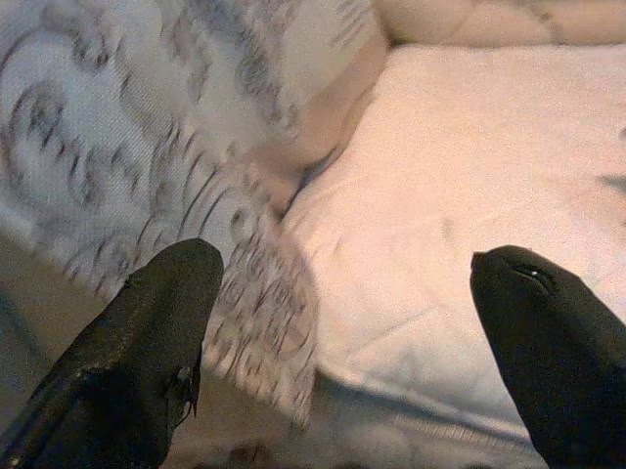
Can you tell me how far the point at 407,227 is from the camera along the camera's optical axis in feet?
1.339

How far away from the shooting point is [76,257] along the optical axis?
0.571 feet

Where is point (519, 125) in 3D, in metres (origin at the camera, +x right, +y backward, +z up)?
(0.322, -0.626, 0.176)

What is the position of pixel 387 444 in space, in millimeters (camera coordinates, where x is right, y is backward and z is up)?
(61, -339, -177)

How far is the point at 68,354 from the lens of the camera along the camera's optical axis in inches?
2.40

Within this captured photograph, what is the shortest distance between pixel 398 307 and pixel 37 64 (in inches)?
10.99

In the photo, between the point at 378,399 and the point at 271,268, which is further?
the point at 378,399

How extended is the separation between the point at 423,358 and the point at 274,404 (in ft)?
0.416

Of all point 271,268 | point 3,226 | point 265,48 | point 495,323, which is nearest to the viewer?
point 495,323

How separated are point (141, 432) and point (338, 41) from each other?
27.71 inches

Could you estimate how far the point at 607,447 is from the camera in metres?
0.060

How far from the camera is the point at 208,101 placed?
0.303 metres

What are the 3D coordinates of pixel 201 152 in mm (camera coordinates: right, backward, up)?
(-67, -232, 49)

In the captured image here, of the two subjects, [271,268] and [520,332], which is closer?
[520,332]

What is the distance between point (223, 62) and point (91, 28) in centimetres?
13.3

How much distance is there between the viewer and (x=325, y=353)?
1.029ft

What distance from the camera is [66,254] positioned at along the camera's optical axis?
171mm

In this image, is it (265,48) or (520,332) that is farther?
(265,48)

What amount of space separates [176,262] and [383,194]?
39.6 centimetres

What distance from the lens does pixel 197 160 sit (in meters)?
0.223

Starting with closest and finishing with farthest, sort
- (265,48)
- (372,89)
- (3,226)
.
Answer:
(3,226), (265,48), (372,89)

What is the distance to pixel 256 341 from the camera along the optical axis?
241mm

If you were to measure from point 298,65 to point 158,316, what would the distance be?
480mm
